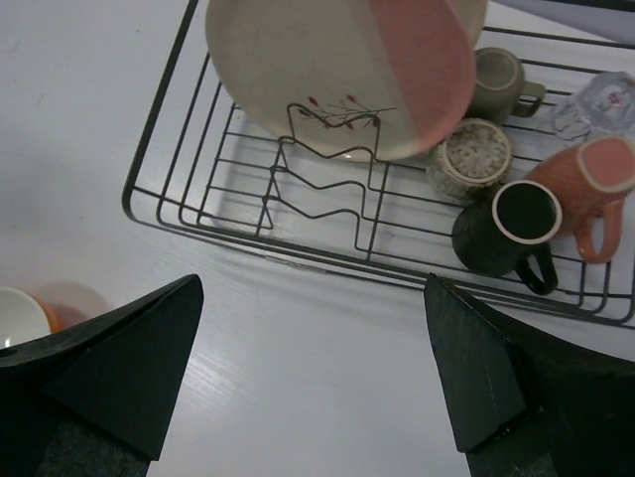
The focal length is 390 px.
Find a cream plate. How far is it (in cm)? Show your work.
Pixel: (344, 59)
Edges: (221, 80), (474, 80)
Apparent span = 474 - 221 = 253 px
Real span ≈ 20.6 cm
Distance from the camera = focal length * real span / apparent span = 390 * 20.6 / 253 = 31.8 cm
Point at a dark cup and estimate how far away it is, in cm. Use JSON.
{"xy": [508, 228], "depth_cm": 27.9}
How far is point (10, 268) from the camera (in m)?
0.41
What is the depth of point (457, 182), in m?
0.33
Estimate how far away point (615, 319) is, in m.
0.35
